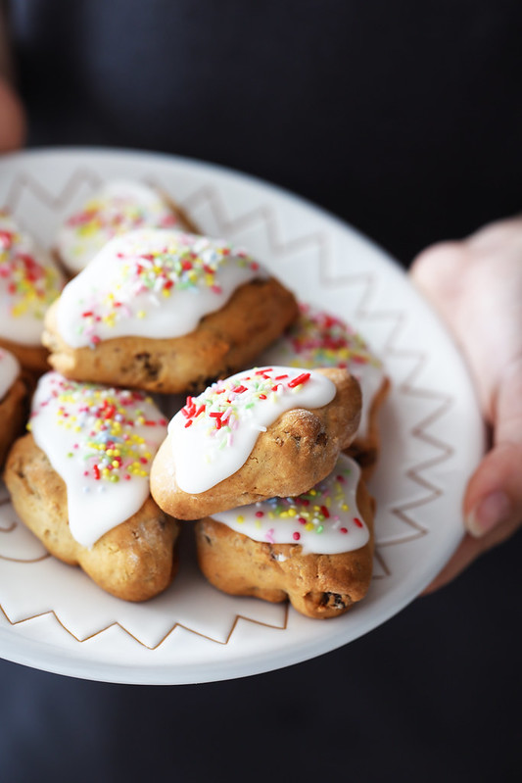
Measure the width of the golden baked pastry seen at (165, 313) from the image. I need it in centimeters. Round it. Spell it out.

Six centimetres.

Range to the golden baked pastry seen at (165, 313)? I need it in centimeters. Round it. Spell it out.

Forty-two centimetres.

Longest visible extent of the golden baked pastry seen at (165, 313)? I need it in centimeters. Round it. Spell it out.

Nine centimetres.

